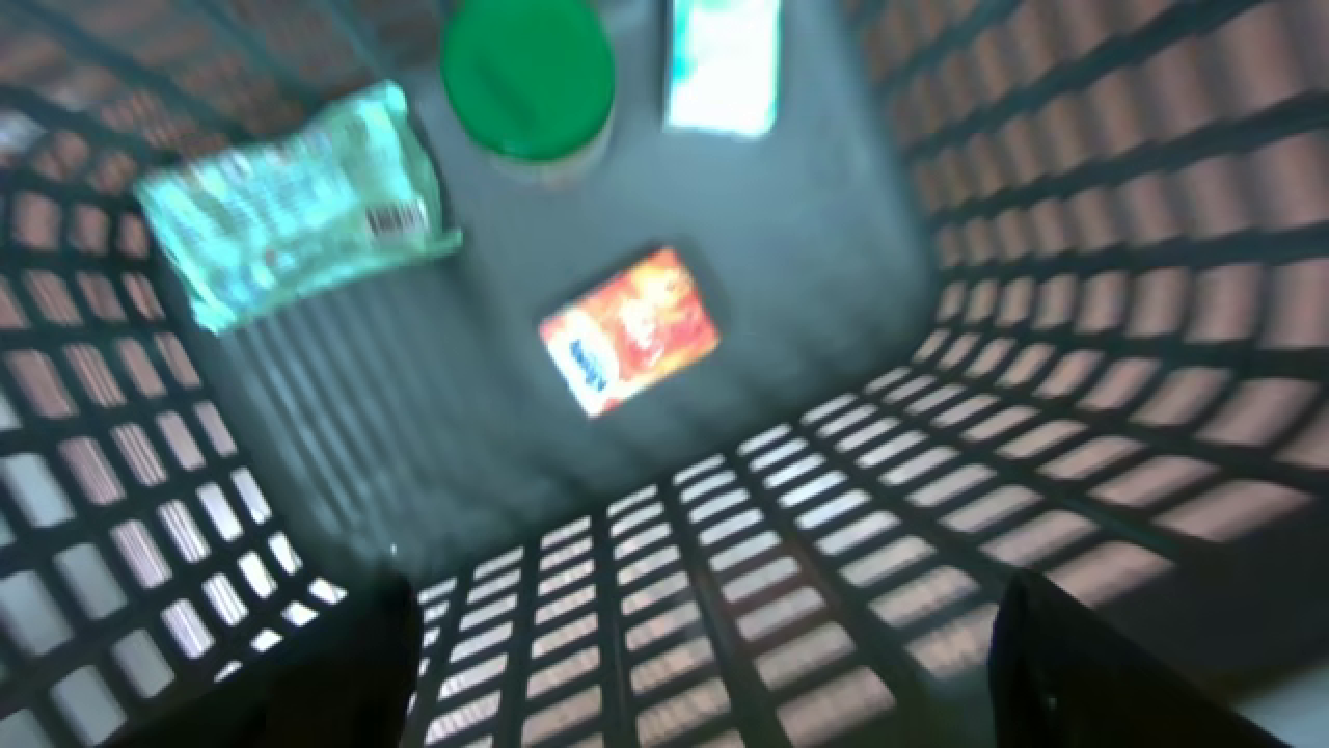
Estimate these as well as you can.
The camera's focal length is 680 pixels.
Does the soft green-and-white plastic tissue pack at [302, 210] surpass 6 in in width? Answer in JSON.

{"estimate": false}

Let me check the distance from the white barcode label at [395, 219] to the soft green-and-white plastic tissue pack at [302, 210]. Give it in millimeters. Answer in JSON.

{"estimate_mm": 40}

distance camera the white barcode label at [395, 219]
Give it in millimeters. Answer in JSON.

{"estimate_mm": 310}

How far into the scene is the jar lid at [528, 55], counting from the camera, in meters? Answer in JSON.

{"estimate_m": 0.250}

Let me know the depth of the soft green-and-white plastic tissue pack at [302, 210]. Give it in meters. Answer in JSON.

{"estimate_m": 0.303}

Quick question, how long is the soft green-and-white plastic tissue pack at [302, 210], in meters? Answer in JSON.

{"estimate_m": 0.120}

